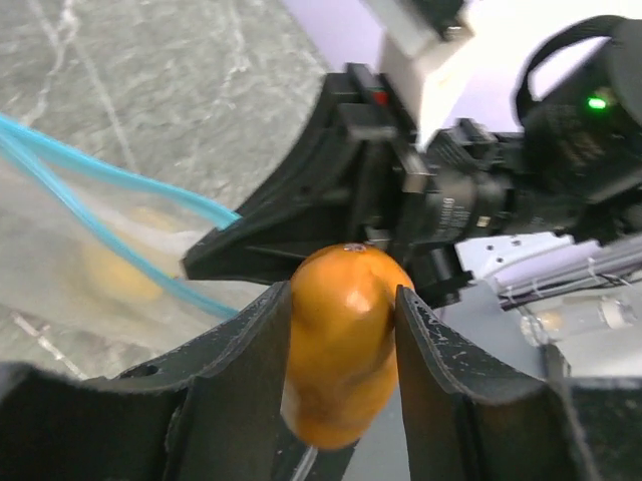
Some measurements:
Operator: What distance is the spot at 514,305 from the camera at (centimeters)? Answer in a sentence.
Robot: From the viewpoint of this photo, the spot at 514,305 is 83.7 centimeters away.
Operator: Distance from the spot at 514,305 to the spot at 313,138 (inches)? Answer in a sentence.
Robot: In the real scene, the spot at 313,138 and the spot at 514,305 are separated by 30.5 inches, point to point.
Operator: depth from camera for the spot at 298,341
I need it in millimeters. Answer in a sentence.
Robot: The distance from the camera to the spot at 298,341 is 139 millimeters.
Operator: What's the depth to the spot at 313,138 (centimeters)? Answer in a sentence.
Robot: Measured from the camera, the spot at 313,138 is 19.3 centimeters away.
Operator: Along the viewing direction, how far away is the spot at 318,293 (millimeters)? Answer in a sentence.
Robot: From where the picture was taken, the spot at 318,293 is about 140 millimeters away.
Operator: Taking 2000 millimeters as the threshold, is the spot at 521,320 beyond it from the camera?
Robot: No.
